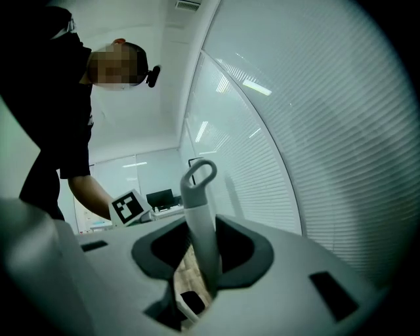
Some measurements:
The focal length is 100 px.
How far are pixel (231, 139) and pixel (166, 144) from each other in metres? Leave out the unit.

2.36

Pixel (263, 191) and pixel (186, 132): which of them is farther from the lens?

pixel (186, 132)

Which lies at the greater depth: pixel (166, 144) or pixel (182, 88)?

pixel (166, 144)

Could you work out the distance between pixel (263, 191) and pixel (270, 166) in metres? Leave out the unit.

0.17

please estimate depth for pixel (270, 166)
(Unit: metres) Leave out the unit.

0.49

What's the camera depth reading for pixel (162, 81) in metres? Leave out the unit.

1.74

